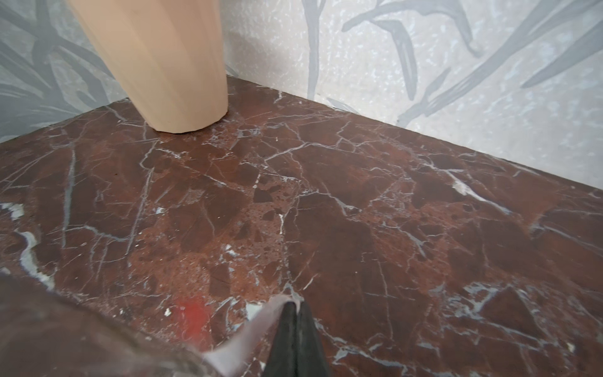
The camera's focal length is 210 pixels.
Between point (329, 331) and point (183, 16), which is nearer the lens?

Point (329, 331)

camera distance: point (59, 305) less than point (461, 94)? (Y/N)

Y

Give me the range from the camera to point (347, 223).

Around 251 millimetres

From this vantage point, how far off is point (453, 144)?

Around 354 millimetres

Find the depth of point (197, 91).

Around 345 millimetres

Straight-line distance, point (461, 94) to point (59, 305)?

Around 556 millimetres

